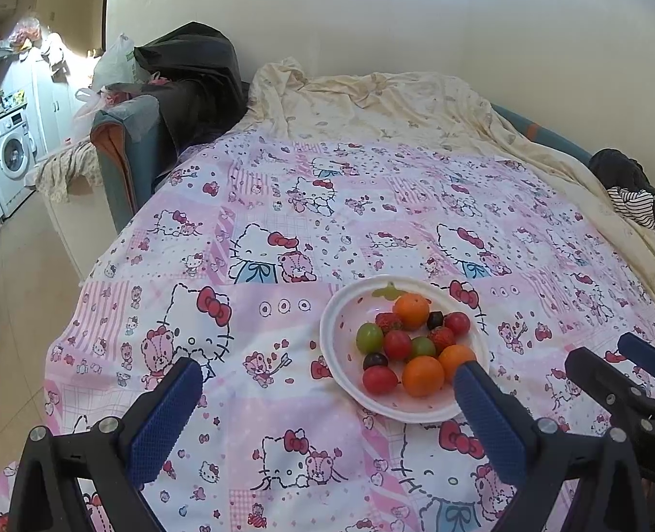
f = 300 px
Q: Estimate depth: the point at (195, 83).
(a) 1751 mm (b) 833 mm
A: (b)
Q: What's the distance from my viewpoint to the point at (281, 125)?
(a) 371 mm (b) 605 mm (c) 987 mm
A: (c)
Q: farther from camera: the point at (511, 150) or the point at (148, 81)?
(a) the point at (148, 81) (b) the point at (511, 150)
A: (b)
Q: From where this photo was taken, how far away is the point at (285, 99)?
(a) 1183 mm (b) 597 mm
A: (a)
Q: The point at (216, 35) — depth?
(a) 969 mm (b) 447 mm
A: (a)
